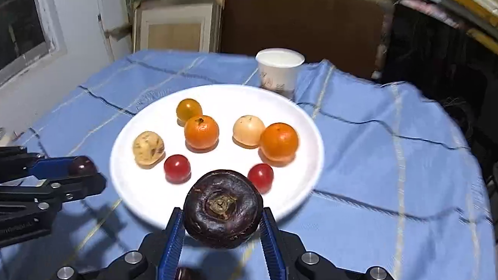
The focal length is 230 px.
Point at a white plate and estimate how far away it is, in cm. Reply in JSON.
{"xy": [130, 162], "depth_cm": 28.3}
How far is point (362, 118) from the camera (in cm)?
34.3
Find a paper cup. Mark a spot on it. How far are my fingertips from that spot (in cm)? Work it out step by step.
Where the fingertips would meet: pixel (225, 219), depth ≈ 12.9 cm
Paper cup: pixel (279, 72), depth ≈ 32.5 cm
Forward = object depth − fingertip depth = 32.5 − 12.9 = 19.6 cm
Right of the fingertips ≈ 8.1 cm
Down from the fingertips ≈ -15.7 cm
Straight-line distance = √(forward² + right² + down²) = √(19.6² + 8.1² + (-15.7)²) = 26.4 cm
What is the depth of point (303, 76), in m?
0.442
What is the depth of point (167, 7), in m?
1.189
